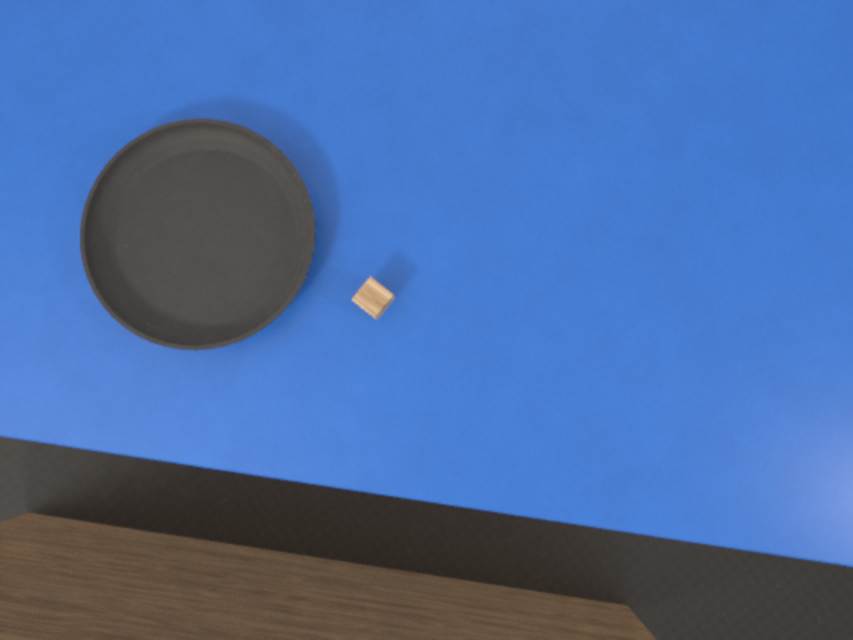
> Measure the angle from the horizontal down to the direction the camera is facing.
roughly 85 deg
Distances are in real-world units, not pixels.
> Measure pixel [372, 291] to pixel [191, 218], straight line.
roughly 20 cm
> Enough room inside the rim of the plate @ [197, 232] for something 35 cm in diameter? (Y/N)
N
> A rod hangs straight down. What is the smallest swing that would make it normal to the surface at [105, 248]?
roughly 28 deg
